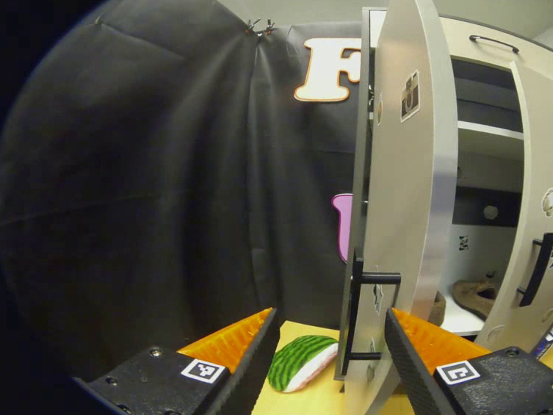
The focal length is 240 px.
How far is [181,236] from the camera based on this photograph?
23.36 inches

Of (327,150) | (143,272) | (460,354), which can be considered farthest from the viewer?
(327,150)

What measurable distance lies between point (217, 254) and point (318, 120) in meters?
0.588

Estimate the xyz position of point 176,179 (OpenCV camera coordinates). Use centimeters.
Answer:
(-26.5, -8.0, 57.3)

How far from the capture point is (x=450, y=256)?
1.725ft

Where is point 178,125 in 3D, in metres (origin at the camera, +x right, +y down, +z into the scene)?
(-0.272, -0.237, 0.549)

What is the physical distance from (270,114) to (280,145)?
0.137 metres

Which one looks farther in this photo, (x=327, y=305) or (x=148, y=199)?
(x=327, y=305)

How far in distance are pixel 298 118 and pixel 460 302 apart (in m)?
0.794

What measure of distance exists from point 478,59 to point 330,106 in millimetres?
499

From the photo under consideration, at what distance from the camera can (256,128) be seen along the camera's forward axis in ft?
2.584

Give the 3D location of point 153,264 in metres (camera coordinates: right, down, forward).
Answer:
(-0.315, 0.152, 0.512)

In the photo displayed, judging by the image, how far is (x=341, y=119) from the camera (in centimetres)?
69.1

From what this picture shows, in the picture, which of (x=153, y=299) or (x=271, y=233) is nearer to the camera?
(x=153, y=299)

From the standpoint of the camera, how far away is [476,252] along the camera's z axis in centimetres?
48.9

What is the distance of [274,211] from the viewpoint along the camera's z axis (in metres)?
0.858

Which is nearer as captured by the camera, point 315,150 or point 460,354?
point 460,354

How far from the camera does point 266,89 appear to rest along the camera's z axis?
0.768 meters

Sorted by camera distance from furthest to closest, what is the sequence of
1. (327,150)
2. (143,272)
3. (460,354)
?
1. (327,150)
2. (143,272)
3. (460,354)

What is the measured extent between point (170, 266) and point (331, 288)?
592 mm

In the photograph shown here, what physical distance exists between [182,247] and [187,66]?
55.9cm

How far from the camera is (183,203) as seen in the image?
597 mm

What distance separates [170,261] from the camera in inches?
22.05
